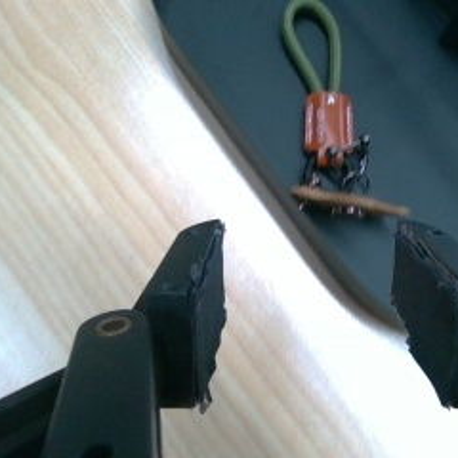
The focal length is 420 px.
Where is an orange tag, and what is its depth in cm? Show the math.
Pixel: (329, 109)
Edge pixels: (329, 92), (329, 166)
Span in the image = 166 - 92 = 74 px
Physical span ~ 4.1 cm
Depth = focal length * physical span / span in the image = 420 * 4.1 / 74 = 23.3 cm
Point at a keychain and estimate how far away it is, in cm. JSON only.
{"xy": [338, 151], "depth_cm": 21.6}
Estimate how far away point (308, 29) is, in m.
0.242
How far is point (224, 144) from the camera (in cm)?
22.3
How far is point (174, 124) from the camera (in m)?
0.223
